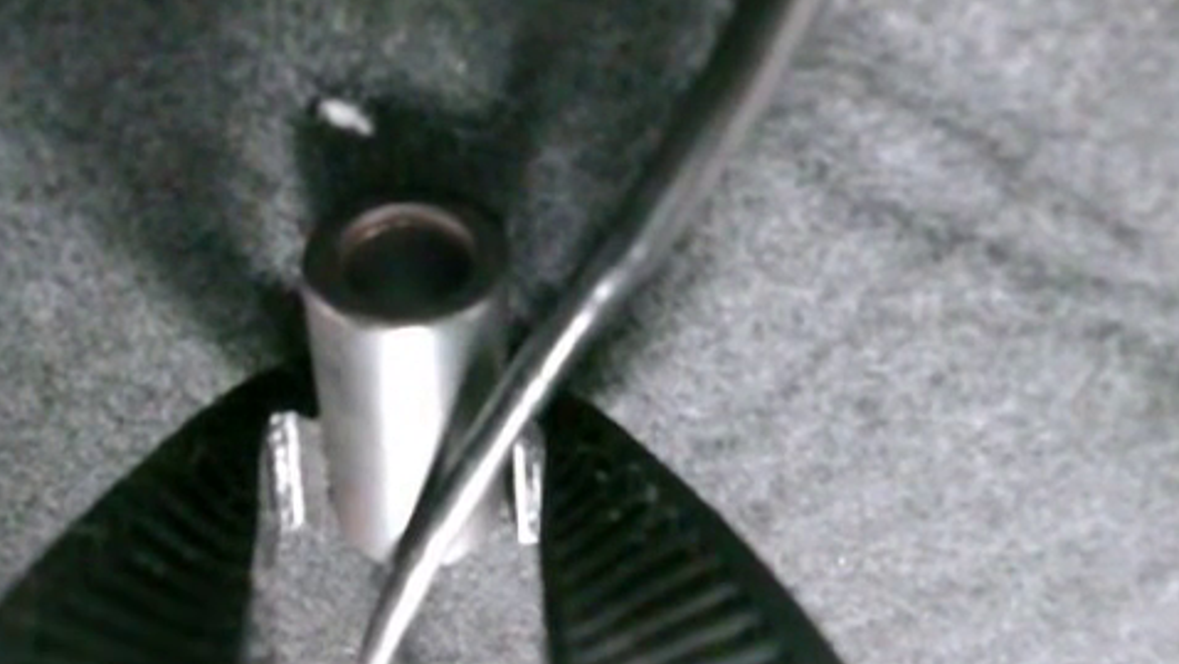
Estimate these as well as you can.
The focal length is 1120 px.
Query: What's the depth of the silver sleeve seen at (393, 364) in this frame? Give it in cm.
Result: The silver sleeve seen at (393, 364) is at a depth of 10.4 centimetres.
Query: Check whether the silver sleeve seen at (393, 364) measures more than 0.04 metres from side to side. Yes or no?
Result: no
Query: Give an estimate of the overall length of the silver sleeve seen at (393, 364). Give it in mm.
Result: The longest measurement of the silver sleeve seen at (393, 364) is around 33 millimetres.
